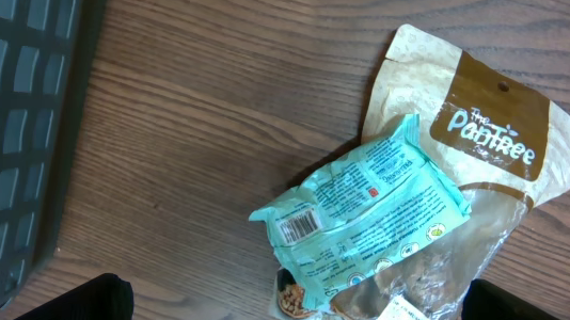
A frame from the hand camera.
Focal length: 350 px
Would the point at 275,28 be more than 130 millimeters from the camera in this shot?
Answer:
Yes
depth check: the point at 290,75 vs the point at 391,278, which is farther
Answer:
point at 290,75
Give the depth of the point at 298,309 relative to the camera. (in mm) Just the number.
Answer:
237
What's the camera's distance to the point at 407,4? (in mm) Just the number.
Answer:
240
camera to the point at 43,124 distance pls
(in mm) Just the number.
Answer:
227
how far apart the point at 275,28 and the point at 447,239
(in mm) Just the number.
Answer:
186
